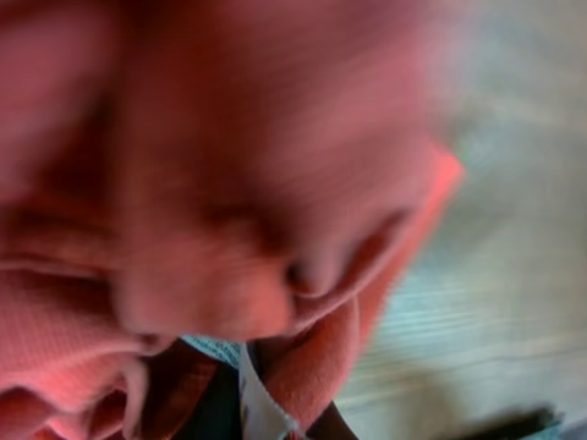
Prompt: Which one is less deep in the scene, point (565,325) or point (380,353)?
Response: That's point (380,353).

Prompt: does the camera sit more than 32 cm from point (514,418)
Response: yes

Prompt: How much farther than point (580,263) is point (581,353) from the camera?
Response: Around 8.7 cm deeper.

